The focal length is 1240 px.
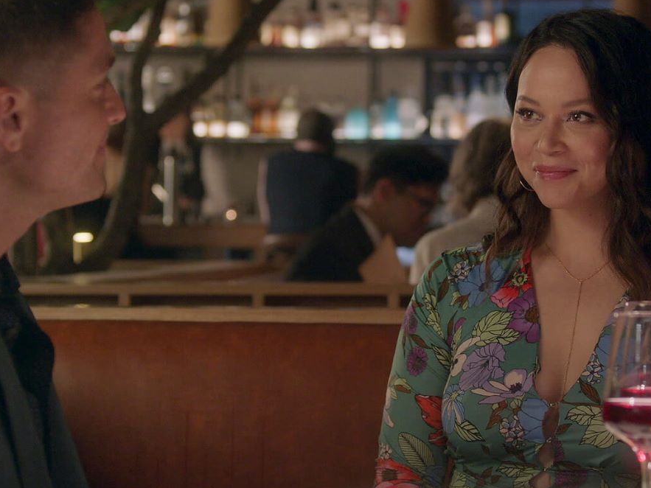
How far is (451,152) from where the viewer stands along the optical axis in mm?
7228

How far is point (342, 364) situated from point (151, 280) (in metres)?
1.21

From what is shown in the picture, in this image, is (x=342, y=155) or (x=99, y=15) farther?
(x=342, y=155)

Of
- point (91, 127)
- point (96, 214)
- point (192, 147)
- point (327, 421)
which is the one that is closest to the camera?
point (91, 127)

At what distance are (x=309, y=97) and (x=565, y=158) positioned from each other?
5.47m

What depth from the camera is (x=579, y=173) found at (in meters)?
2.00

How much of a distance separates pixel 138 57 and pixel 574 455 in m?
1.95

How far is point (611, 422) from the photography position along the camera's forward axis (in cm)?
122

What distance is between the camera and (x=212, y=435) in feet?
7.88

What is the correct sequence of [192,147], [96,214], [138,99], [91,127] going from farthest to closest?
[192,147] > [96,214] > [138,99] > [91,127]

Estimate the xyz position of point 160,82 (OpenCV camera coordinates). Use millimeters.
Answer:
(-965, -945, 7214)

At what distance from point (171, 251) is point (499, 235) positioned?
4089mm

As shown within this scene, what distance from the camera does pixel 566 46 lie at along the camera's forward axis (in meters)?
2.04

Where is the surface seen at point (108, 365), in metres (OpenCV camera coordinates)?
(-0.42, 0.24, 2.41)

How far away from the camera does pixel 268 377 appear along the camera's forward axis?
7.87 ft

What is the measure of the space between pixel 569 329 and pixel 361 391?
1.75 ft

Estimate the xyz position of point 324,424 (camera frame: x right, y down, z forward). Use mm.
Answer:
(-2, 350, 2393)

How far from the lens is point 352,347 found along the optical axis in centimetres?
241

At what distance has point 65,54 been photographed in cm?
147

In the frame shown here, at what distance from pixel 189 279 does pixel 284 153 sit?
227 centimetres

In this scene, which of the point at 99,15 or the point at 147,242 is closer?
the point at 99,15

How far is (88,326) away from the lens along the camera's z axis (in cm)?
243
